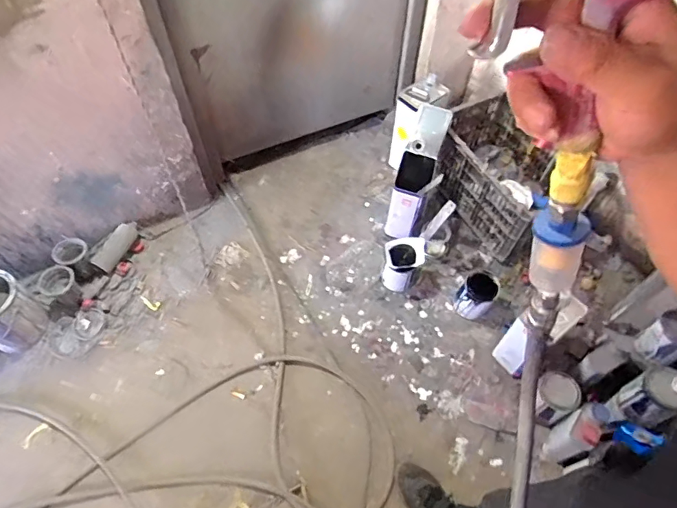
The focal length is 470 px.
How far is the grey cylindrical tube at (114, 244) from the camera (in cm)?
155.9
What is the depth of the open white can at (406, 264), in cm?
149.6
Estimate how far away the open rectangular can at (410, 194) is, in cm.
155.3
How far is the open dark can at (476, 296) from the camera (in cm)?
145.2
